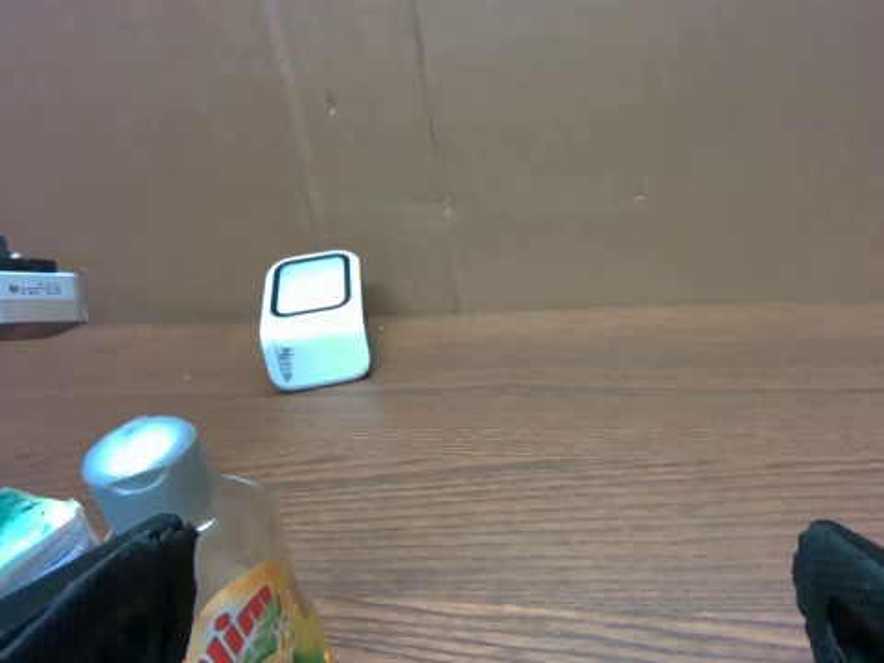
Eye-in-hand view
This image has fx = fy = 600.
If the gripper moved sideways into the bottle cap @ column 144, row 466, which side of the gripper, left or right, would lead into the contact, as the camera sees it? Left
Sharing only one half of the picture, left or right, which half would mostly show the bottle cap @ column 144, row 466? Left
